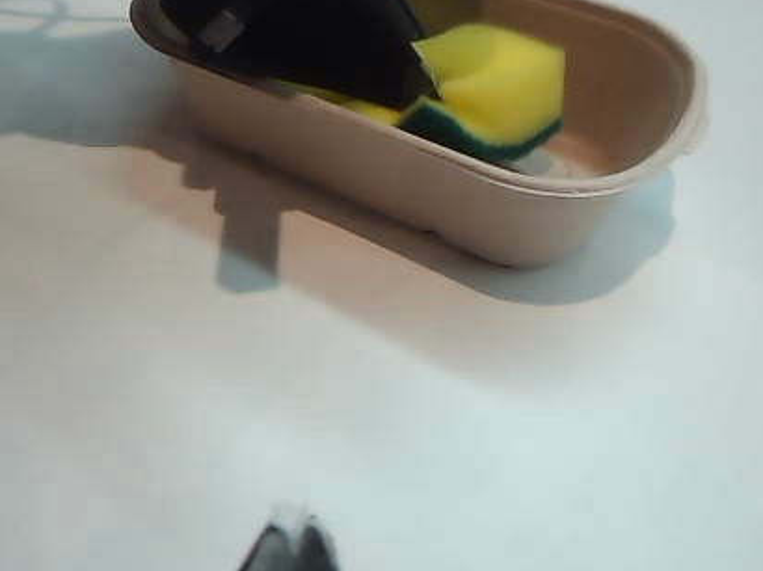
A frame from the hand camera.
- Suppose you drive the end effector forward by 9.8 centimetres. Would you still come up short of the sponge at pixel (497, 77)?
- Yes
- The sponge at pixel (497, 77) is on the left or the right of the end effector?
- Right
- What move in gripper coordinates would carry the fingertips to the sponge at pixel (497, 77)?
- Right by 4.9 centimetres / down by 2.7 centimetres / forward by 20.3 centimetres
